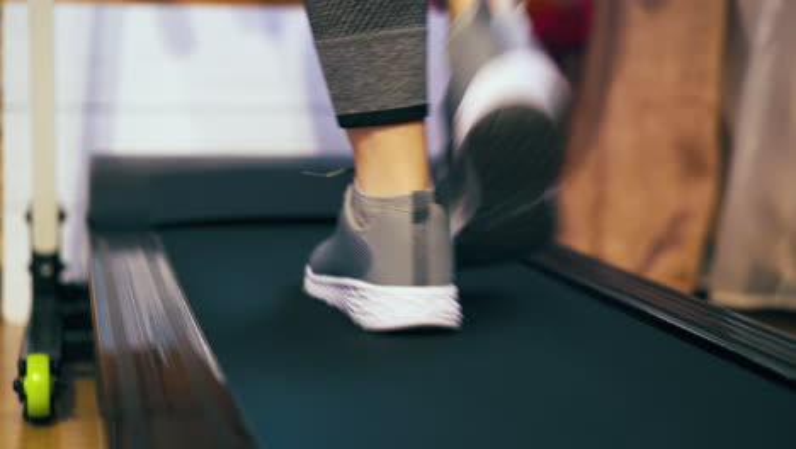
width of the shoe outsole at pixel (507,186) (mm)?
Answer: 108
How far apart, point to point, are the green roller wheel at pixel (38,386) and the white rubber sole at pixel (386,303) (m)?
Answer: 0.419
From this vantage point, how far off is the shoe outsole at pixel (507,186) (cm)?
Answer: 130.1
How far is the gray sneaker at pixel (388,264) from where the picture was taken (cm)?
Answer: 126.2
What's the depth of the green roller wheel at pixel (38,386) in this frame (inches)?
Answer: 53.9
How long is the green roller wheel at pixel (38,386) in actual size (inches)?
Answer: 2.8
